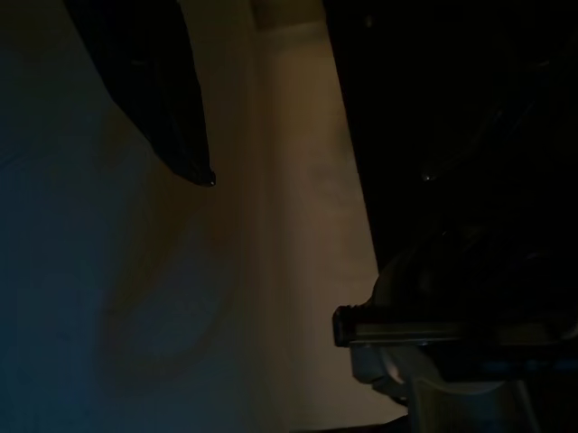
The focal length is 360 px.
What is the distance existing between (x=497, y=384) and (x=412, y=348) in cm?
3.0

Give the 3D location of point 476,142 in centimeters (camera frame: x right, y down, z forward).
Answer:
(4.7, -2.0, 8.9)

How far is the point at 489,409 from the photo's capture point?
12.5 cm

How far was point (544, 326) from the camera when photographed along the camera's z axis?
0.12 meters

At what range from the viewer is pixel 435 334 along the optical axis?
12.5 cm

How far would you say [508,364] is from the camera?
11.8cm

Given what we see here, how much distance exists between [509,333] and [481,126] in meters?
0.08

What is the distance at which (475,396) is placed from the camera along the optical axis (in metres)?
0.12

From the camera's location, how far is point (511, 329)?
0.12 meters

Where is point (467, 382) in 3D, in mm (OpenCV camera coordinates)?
(60, 53, 119)

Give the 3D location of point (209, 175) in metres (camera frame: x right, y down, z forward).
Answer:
(-0.023, -0.014, 0.107)

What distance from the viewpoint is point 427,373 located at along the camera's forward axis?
126 mm

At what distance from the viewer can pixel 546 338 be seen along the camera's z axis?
117 millimetres

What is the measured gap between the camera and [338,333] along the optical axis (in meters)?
0.13
